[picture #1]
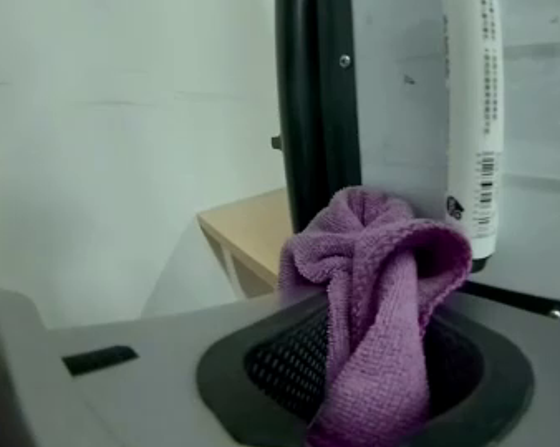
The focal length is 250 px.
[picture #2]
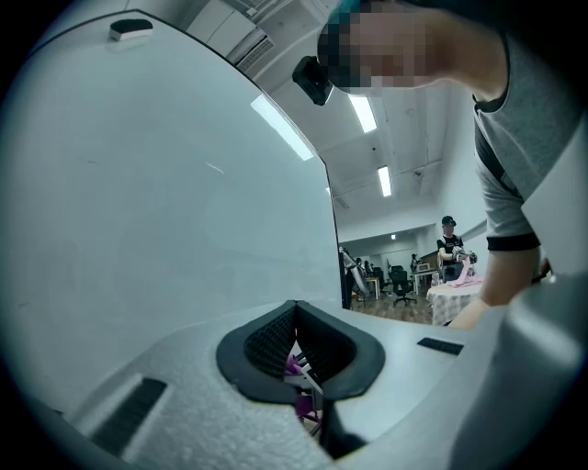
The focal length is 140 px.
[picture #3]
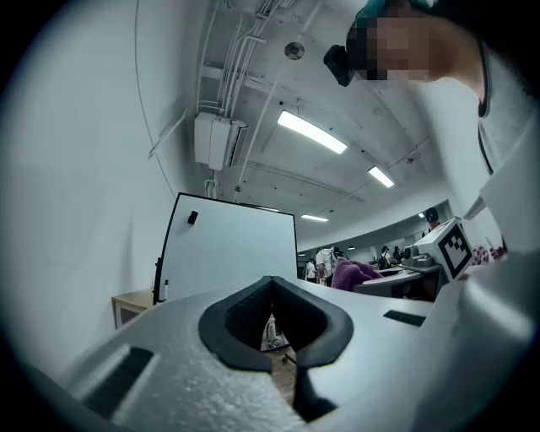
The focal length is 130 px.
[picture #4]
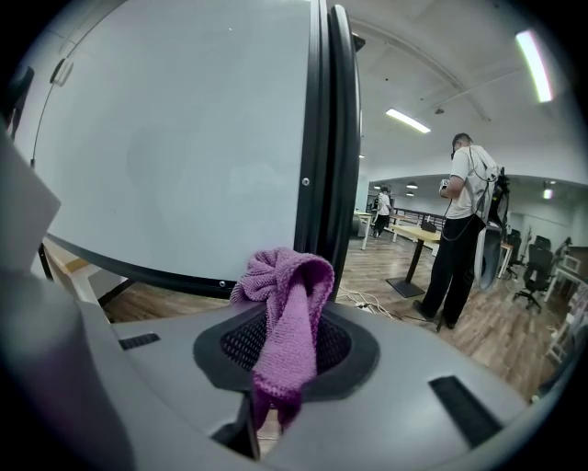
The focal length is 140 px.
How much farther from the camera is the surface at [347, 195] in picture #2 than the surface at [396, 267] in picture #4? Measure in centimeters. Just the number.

238.6

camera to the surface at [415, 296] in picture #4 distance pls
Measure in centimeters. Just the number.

115.6

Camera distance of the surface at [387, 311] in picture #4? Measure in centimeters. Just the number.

99.5

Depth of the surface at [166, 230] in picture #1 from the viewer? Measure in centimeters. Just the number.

50.1

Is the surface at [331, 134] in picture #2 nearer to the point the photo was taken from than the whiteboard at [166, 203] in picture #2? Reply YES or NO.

NO

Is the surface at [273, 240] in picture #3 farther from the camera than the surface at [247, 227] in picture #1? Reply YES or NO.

YES

